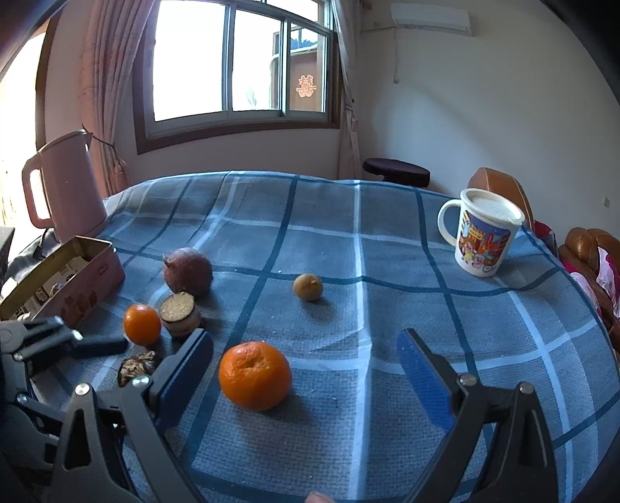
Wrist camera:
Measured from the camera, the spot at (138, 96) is 721 millimeters away.
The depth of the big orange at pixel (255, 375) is 124 millimeters.
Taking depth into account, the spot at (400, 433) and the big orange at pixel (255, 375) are 102 millimeters apart.
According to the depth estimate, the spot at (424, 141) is 1886 millimeters from the camera.
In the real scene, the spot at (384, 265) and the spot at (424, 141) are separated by 2309 millimeters, point to point.
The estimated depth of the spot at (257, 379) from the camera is 123 millimeters.
